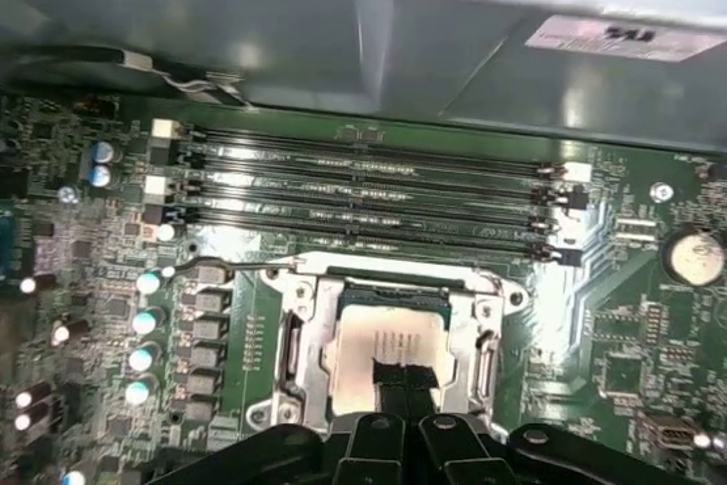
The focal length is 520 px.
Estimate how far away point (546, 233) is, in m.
0.197
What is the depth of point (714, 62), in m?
0.099
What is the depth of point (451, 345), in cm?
19.5
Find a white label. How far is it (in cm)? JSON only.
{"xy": [599, 37], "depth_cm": 9.3}
